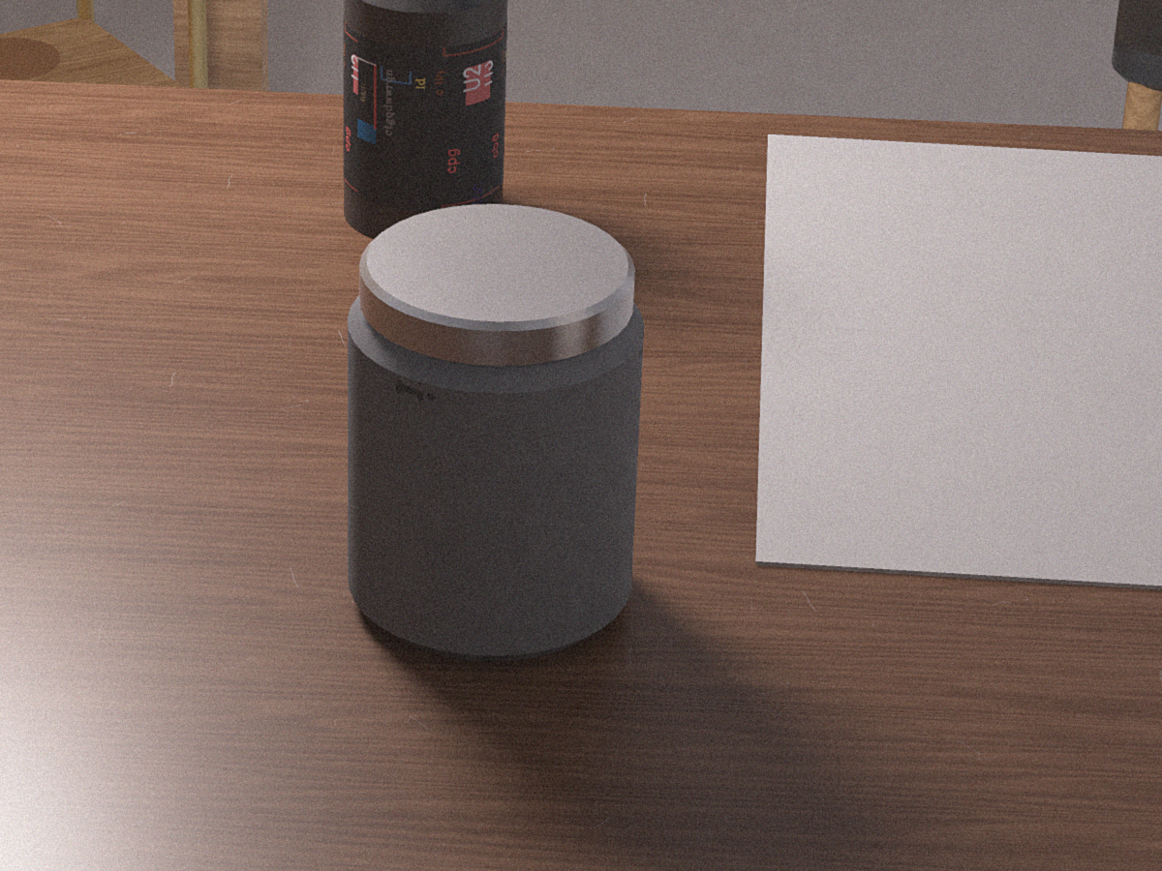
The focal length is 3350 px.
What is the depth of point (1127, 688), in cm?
99.8
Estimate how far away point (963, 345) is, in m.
1.182
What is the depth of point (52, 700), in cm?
97.3
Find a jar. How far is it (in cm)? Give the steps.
Pixel: (493, 431)
Edges: (495, 204), (495, 660)
Size in pixels = 660 − 204 = 456 px
Actual size ≈ 13.6 cm
Depth = focal length × actual size / size in pixels = 3350 × 13.6 / 456 = 99.9 cm
